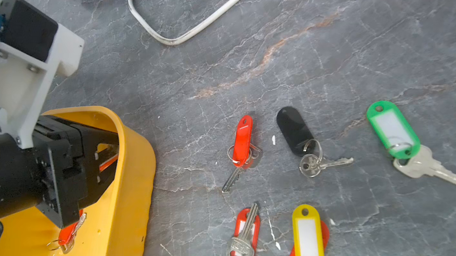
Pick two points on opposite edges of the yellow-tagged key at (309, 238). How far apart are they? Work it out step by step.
True size ≈ 2.2 cm
Endpoints: (294, 240), (322, 237)
Apparent size = √((322 − 294)² + (240 − 237)²) = 28 px
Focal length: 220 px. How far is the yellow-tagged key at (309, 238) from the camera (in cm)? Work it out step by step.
Distance = focal length × true size ÷ apparent size = 220 × 2.2 ÷ 28 = 17.3 cm
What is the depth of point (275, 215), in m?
0.195
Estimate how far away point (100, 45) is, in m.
0.345
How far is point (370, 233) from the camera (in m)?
0.167
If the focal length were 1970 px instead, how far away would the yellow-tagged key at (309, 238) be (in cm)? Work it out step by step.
Distance = focal length × true size ÷ apparent size = 1970 × 2.2 ÷ 28 = 154.8 cm
